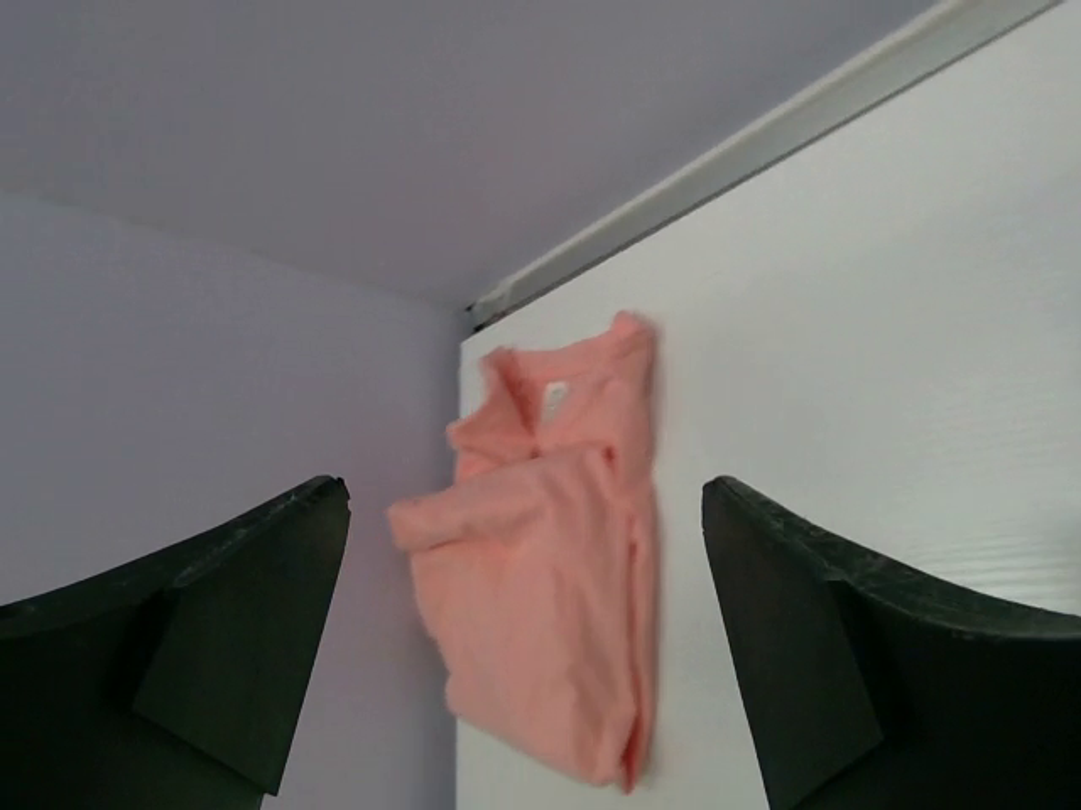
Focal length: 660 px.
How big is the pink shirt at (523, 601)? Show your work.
Physical span: about 29.7 cm
Opposite edges: (522, 352), (525, 752)
Apparent span = sqrt((525 - 522)^2 + (752 - 352)^2) = 400 px
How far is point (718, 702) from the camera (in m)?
0.358
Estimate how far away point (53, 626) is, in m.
0.068
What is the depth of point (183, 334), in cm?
52.4
